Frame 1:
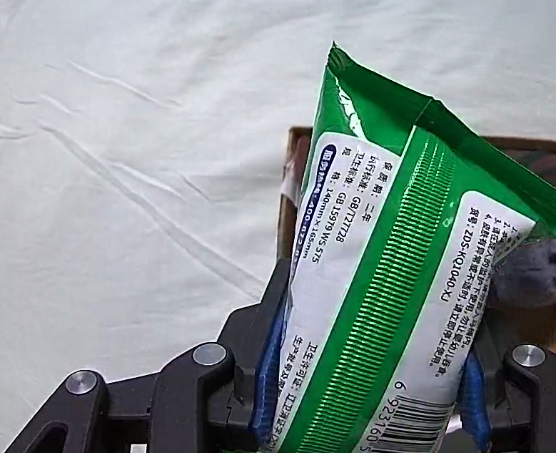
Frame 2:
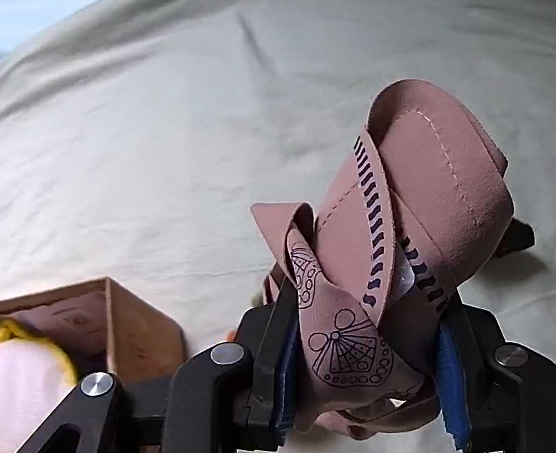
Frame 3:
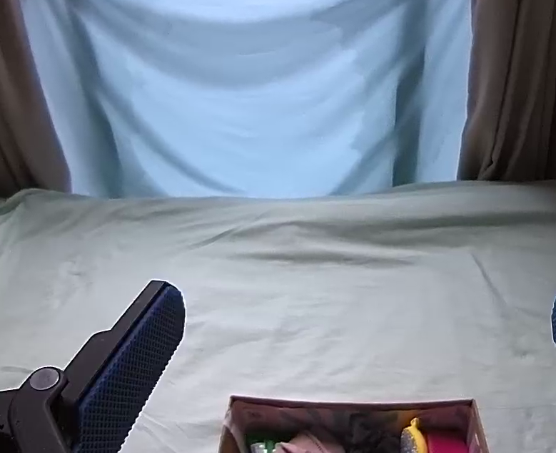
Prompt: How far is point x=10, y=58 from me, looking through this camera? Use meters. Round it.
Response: 0.91

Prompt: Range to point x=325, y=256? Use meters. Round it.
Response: 0.90

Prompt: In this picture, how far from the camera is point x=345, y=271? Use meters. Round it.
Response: 0.87

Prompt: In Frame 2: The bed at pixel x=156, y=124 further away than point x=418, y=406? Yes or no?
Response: Yes.

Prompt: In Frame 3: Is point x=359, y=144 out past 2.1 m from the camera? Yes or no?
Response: No.

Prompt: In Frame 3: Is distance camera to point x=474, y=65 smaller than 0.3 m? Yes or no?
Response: No.

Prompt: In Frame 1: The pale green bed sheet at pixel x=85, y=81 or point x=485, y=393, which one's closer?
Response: point x=485, y=393

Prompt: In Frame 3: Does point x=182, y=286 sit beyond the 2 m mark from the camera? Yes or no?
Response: No.

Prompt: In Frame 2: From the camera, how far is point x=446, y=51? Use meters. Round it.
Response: 0.40

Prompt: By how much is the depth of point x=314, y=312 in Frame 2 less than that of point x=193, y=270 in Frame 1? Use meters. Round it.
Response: 0.28

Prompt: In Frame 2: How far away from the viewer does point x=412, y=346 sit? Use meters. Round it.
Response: 0.09

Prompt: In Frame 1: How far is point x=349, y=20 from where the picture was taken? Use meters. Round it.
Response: 0.42

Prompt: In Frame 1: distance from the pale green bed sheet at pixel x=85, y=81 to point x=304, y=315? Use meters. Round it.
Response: 0.45

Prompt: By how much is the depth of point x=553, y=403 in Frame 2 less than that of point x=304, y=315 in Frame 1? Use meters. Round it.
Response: 0.03

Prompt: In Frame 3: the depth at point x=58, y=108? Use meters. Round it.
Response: 1.12

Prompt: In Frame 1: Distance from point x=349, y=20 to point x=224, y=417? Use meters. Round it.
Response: 0.43

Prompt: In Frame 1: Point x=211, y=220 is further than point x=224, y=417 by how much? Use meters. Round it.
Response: 0.30

